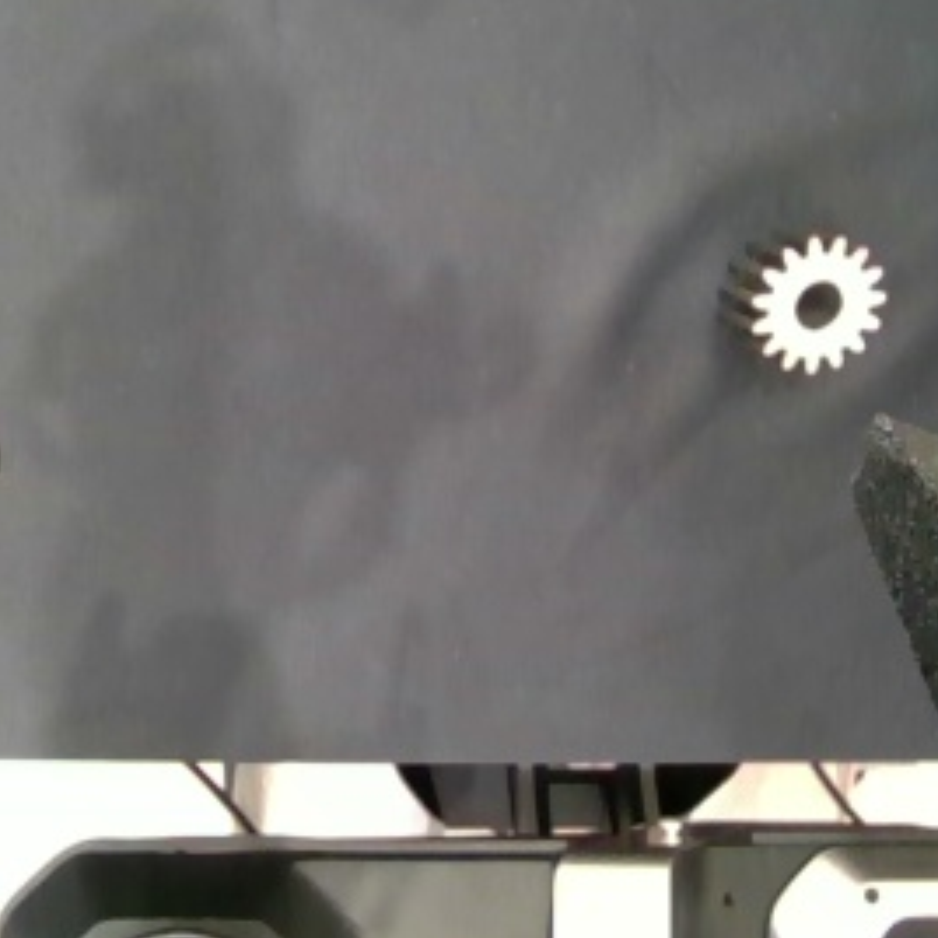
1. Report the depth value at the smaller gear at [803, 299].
The smaller gear at [803, 299] sits about 35.1 centimeters away.
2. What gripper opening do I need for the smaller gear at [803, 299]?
The smaller gear at [803, 299]: about 4.4 centimeters.
